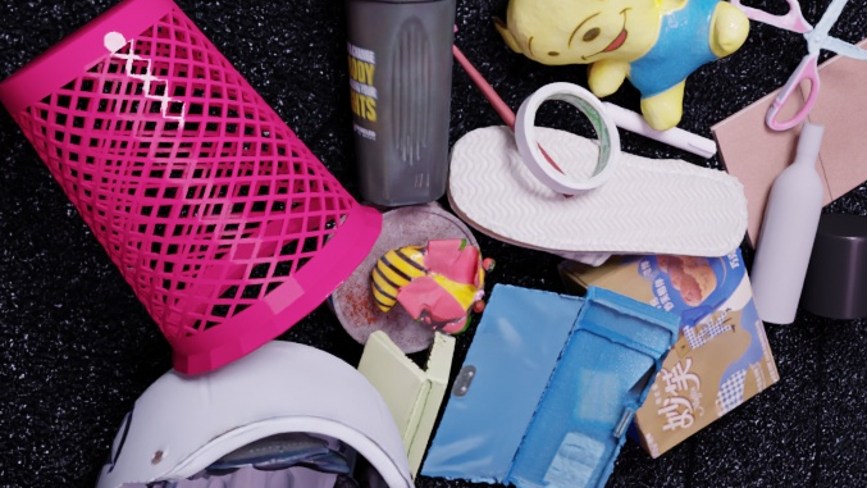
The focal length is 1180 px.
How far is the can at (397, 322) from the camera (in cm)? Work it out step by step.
Endpoints: (427, 204), (364, 342)
Real size ≈ 12.8 cm
Size in pixels = sqrt((427 - 364)^2 + (342 - 204)^2) = 152 px
Distance from the camera = focal length * real size / size in pixels = 1180 * 12.8 / 152 = 99.4 cm
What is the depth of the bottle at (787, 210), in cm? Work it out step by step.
Endpoints: (812, 122), (767, 322)
Real size ≈ 20.1 cm
Size in pixels = sqrt((812 - 767)^2 + (322 - 122)^2) = 205 px
Distance from the camera = focal length * real size / size in pixels = 1180 * 20.1 / 205 = 115.7 cm
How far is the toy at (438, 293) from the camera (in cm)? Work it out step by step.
Endpoints: (370, 283), (484, 283)
Real size ≈ 9.3 cm
Size in pixels = 484 - 370 = 114 px
Distance from the camera = focal length * real size / size in pixels = 1180 * 9.3 / 114 = 96.3 cm
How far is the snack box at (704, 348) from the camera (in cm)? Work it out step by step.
Endpoints: (566, 262), (660, 456)
Real size ≈ 20.5 cm
Size in pixels = sqrt((660 - 566)^2 + (456 - 262)^2) = 216 px
Distance from the camera = focal length * real size / size in pixels = 1180 * 20.5 / 216 = 112.0 cm
